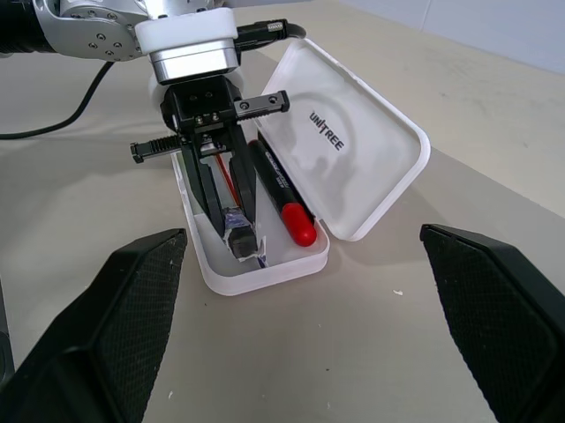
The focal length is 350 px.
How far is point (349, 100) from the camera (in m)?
0.252
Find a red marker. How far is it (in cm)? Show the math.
Position in the image: (271, 174)
Edges: (271, 198), (293, 186)
Size in pixels = sqrt((293 - 271)^2 + (198 - 186)^2) = 25 px
Real size: about 2.0 cm
Distance from the camera = focal length * real size / size in pixels = 350 * 2.0 / 25 = 28.0 cm
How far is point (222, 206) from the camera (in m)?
0.246
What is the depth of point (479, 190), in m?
0.304
